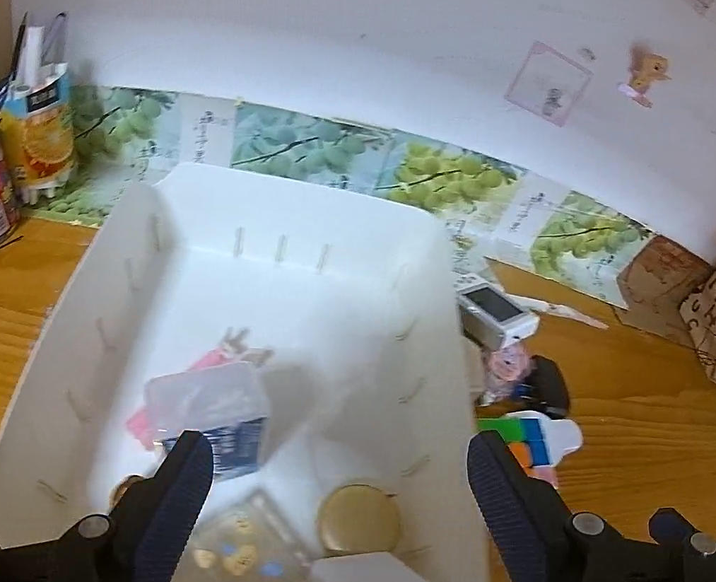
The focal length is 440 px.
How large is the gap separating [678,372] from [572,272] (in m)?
0.25

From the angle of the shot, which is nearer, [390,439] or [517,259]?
[390,439]

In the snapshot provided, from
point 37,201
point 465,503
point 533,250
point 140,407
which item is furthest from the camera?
point 533,250

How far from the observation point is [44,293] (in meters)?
0.28

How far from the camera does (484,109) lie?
346 mm

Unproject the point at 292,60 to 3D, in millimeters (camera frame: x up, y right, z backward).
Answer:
(200, -53, -334)

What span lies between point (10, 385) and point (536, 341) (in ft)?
1.52

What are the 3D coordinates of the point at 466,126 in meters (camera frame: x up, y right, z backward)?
(0.147, 0.097, -0.360)

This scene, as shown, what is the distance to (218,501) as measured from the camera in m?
0.22

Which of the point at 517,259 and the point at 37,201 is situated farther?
the point at 517,259

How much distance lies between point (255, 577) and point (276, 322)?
186 millimetres

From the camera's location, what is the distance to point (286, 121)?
1.219 ft

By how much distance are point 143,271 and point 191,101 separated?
159 millimetres

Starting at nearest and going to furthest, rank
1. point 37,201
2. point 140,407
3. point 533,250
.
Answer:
point 140,407, point 37,201, point 533,250

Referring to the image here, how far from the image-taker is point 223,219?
0.33 meters

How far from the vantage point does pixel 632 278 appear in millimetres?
471

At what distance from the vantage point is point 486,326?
349 mm

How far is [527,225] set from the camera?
0.42 m

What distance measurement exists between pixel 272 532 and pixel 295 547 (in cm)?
1.7

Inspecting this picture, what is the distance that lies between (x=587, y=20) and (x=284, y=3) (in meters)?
0.25

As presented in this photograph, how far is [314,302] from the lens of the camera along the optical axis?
1.156ft

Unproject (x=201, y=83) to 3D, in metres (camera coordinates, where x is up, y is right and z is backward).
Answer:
(0.183, -0.132, -0.331)
